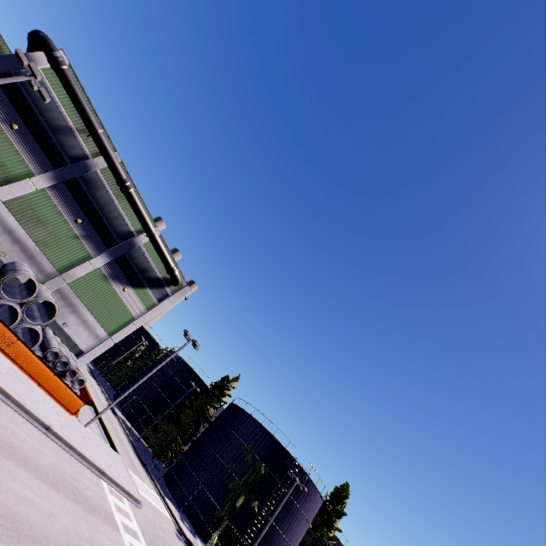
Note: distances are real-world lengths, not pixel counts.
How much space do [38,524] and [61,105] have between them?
28.5m

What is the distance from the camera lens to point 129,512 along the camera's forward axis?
675 inches

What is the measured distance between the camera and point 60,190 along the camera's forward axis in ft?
79.2

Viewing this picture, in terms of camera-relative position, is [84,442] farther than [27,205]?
No

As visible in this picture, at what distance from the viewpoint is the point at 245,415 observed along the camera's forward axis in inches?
1489

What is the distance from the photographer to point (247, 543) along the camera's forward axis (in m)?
28.9

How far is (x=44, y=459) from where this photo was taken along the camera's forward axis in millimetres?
12672

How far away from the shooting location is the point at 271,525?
30.7 meters

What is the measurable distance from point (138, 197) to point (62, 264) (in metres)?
9.51

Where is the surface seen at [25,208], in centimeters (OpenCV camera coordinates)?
(-2064, -536, 2273)

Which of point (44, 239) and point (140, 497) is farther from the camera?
point (44, 239)

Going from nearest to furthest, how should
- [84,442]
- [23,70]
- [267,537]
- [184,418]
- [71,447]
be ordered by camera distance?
[71,447] < [84,442] < [23,70] < [267,537] < [184,418]

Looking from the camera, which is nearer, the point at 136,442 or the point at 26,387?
the point at 26,387

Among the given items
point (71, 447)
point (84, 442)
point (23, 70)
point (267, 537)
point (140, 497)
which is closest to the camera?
point (71, 447)

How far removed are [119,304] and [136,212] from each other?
9.97 meters

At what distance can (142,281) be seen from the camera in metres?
30.4

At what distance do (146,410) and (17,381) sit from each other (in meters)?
34.6

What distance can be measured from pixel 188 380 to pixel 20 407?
122ft

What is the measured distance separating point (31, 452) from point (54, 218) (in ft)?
64.1

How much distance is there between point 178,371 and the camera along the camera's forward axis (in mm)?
49688

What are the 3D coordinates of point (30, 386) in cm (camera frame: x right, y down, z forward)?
(-1474, 692, 1658)

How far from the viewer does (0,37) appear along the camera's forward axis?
3061 cm

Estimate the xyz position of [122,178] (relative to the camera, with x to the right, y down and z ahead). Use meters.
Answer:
(-14.23, -8.91, 25.80)
